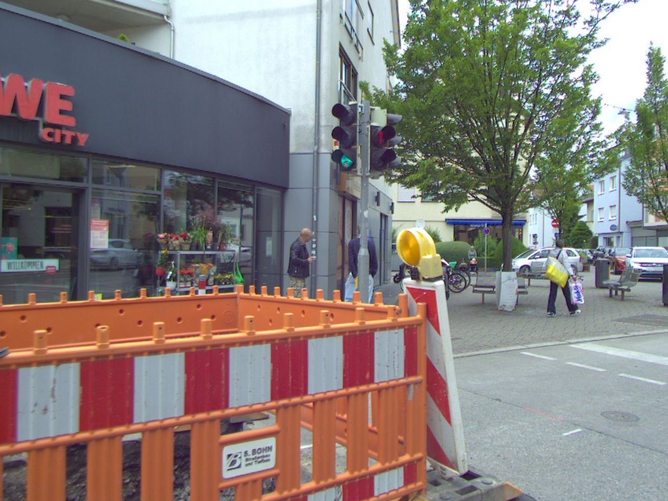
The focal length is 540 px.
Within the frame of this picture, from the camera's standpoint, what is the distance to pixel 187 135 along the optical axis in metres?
9.25

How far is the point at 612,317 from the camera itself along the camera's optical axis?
10379 mm

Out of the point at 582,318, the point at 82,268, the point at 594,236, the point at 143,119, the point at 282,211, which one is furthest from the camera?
the point at 594,236

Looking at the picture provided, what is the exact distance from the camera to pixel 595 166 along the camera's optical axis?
41.1 feet

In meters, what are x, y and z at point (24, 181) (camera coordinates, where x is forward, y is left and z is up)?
(7.29, 4.29, 0.92)

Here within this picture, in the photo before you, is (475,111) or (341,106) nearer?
(341,106)

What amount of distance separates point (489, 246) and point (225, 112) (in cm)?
2739

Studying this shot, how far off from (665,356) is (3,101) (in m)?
9.04

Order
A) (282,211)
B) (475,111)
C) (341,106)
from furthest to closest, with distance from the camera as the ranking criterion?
(282,211)
(475,111)
(341,106)

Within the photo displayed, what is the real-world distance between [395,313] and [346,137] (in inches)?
197

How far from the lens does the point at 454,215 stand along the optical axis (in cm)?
3758

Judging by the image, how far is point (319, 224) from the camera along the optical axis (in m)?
12.3

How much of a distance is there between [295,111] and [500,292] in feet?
20.3

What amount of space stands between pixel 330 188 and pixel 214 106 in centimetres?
377

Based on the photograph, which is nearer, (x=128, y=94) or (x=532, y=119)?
(x=128, y=94)

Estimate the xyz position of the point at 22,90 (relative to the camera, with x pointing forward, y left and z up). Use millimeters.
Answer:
(6880, 4099, 2023)

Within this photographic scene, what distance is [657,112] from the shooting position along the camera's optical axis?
15795 mm

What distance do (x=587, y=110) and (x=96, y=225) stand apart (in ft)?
37.6

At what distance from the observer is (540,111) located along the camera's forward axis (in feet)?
32.5

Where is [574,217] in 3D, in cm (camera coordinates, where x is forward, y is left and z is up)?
(7758, -3450, 465)

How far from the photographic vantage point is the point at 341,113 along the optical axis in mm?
7233

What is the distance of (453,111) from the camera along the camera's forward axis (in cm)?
1076

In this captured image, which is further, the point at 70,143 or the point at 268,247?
the point at 268,247
